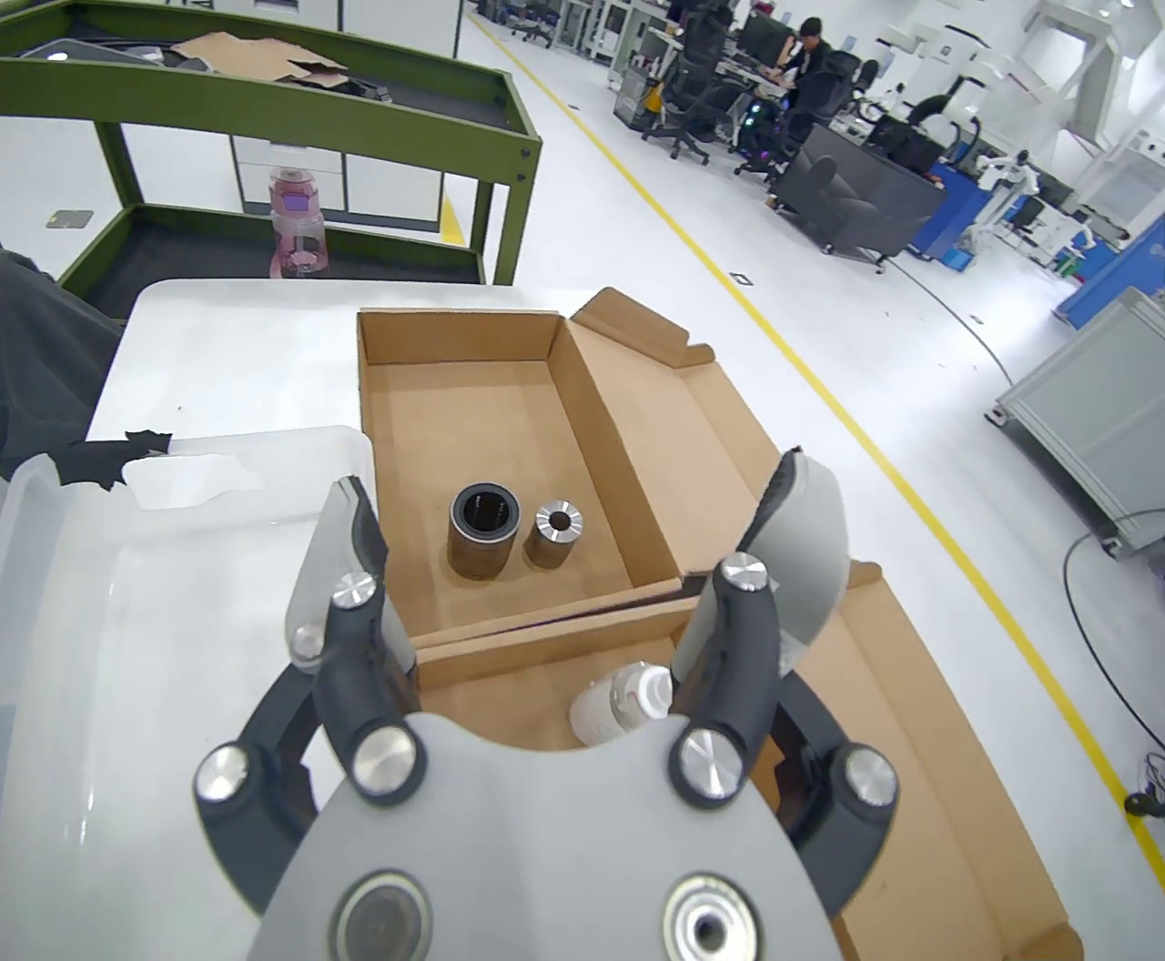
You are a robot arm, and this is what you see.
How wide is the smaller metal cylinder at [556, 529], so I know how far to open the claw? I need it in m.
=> About 0.036 m.
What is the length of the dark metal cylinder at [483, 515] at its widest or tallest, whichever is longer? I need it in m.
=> About 0.077 m.
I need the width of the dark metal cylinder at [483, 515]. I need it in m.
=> About 0.047 m.
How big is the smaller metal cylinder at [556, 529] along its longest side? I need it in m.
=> About 0.061 m.
